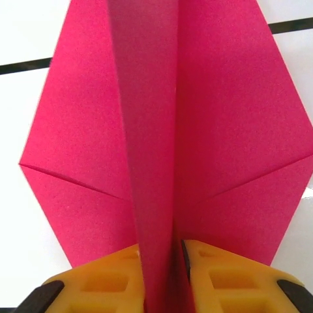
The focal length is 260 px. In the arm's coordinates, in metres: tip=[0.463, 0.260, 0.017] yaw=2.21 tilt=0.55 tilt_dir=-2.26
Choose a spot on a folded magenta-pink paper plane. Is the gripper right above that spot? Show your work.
Folded magenta-pink paper plane: at (229, 130)
Going straight down, the gripper lands at: (169, 254)
Error right in the picture ~ 0.022 m
Error up in the picture ~ 0.043 m
Picture right, in the arm's axes = (cos(yaw), sin(yaw)) = (cos(2.21), sin(2.21)) = (-0.597, 0.803)
Picture up, in the arm's axes = (-sin(yaw), cos(yaw)) = (-0.803, -0.597)
Move = error right * picture right + error up * picture up = 0.022 * (-0.597, 0.803) + 0.043 * (-0.803, -0.597) = (-0.048, -0.008) m
Target = tip + move = (0.463, 0.260) + (-0.048, -0.008) = (0.415, 0.252) m
Distance to move = sqrt((-0.048)**2 + (-0.008)**2) = 0.049 m
Lined up (within 0.02 m)? 0.049 >= 0.02, so no
